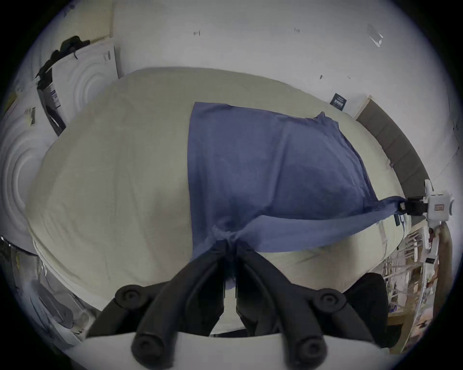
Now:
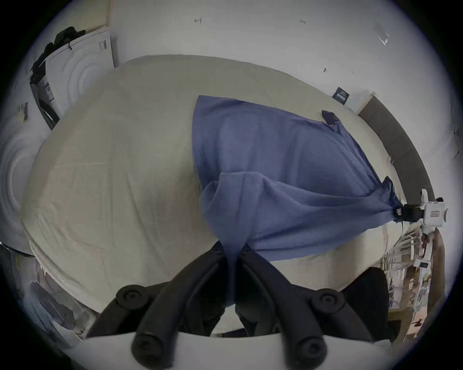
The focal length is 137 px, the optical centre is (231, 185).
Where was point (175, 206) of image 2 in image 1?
[174, 208]
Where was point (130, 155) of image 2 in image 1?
[132, 160]
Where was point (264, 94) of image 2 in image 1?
[259, 101]
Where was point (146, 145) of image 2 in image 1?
[147, 152]
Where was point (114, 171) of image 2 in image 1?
[117, 176]
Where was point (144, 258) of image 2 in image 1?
[144, 256]
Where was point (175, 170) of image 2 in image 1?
[173, 175]
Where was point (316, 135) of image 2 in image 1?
[310, 139]
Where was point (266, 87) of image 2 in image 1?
[261, 94]
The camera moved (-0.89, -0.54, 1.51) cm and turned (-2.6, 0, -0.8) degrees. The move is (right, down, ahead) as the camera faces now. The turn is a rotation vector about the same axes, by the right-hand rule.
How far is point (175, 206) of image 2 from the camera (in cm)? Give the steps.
Match in image 1: (174, 208)
Lens distortion: small
With the camera's turn undone = (174, 208) rotated by (2.6, 0, 0.8) degrees = (174, 201)
Shift in y = 201 - 206 = -5 px, too small to triangulate
Estimated depth: about 18.3 cm
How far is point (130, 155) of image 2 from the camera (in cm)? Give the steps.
Match in image 1: (132, 160)
Lens distortion: too large to triangulate
Estimated depth: about 20.0 cm
